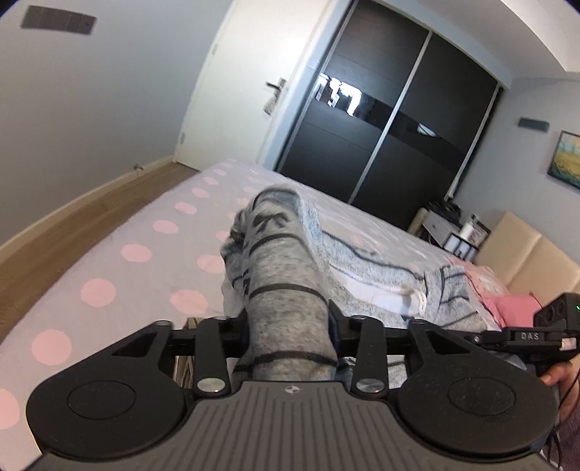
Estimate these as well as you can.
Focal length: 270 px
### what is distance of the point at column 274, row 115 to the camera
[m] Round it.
2.2 m.

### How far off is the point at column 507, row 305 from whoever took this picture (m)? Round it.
1.0 m.

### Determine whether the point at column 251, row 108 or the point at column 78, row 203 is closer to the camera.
The point at column 78, row 203.

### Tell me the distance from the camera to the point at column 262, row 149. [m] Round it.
2.3 m.

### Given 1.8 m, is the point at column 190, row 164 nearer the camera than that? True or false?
False.

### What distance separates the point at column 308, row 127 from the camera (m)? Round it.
2.3 m.

